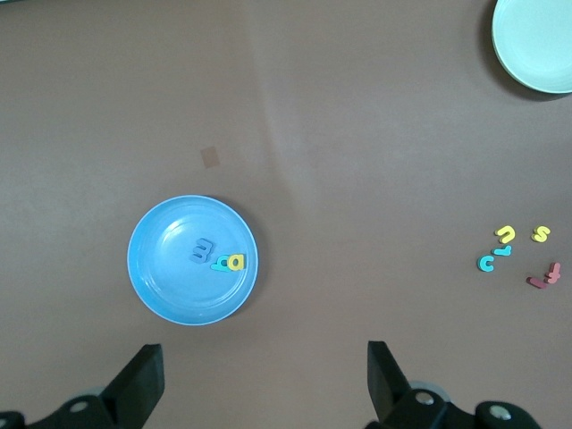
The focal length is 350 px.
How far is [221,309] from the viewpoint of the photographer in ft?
1.748

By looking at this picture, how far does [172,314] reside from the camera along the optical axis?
53.3 cm

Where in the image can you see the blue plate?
[162,286]

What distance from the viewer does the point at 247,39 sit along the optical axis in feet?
1.718

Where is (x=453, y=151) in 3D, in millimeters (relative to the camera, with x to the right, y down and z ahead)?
(254, -103, 531)

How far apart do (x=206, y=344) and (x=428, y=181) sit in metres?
0.434

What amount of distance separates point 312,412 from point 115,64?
2.062ft

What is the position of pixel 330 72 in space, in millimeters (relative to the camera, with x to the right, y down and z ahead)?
(63, -222, 525)

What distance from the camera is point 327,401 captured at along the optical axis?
1.822 feet

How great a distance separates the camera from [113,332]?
552 mm

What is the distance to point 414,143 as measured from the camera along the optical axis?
531mm

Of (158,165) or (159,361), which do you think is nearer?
(159,361)

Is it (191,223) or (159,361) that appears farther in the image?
(191,223)

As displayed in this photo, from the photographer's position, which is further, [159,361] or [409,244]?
[409,244]

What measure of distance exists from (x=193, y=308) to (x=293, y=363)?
0.181 metres

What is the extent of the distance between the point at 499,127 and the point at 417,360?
0.387 m

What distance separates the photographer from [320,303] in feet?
1.792

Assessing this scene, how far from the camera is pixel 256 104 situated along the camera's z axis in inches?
20.82
